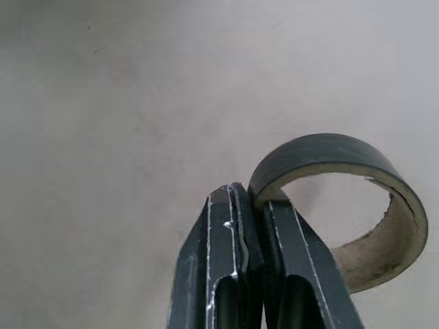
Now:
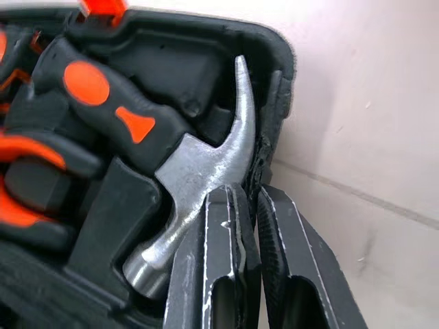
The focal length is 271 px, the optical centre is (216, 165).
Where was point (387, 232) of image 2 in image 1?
out of view
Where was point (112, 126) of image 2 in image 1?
out of view
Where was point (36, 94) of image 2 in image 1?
out of view
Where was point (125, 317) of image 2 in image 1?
out of view
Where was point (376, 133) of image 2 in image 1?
out of view
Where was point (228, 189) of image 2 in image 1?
moved
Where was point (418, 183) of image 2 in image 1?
out of view
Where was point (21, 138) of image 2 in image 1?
out of view
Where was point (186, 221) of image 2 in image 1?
out of view
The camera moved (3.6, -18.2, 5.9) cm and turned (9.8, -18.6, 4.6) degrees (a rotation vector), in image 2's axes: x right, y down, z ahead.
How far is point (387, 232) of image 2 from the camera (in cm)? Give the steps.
Same point in image 1: out of view, so can't triangulate
Estimated depth ≈ 10.5 cm
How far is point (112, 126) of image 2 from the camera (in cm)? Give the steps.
Same point in image 1: out of view, so can't triangulate
Estimated depth ≈ 11.6 cm
